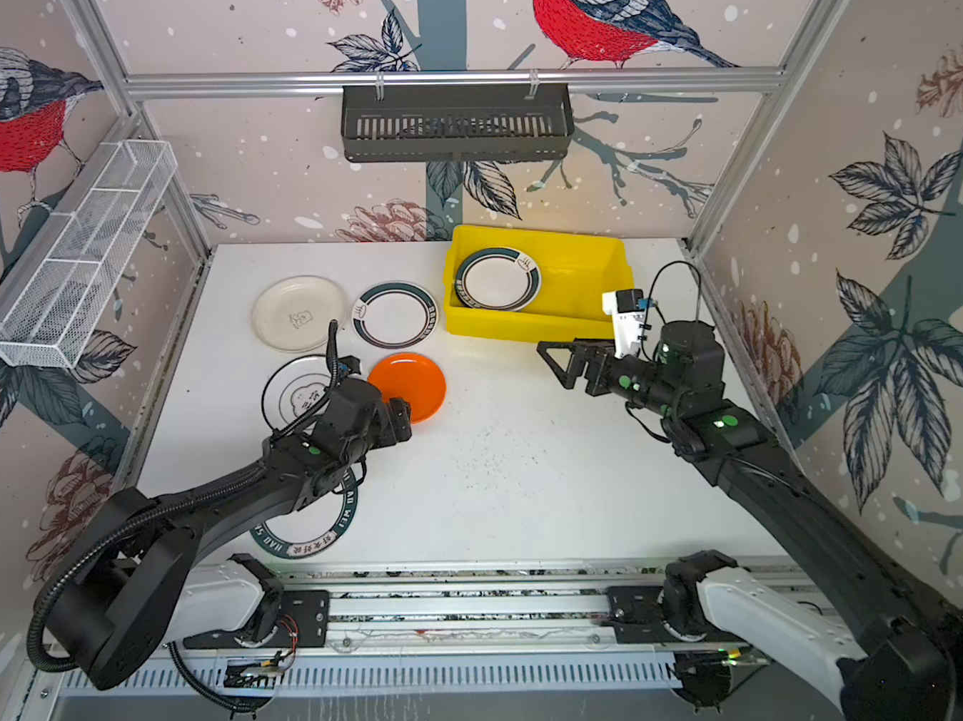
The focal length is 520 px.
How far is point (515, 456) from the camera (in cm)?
91.0
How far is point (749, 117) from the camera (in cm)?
104.0
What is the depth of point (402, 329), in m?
1.078
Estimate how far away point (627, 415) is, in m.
0.699
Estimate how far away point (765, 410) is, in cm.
102.2
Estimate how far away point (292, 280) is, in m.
1.161
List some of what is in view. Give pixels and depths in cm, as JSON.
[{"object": "small green rimmed plate", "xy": [392, 315], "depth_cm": 111.0}]
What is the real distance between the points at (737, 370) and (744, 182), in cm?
40.6
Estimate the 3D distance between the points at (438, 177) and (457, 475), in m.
0.636
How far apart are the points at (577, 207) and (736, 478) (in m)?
0.792
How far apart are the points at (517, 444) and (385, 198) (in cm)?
62.0
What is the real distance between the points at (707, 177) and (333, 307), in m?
0.881
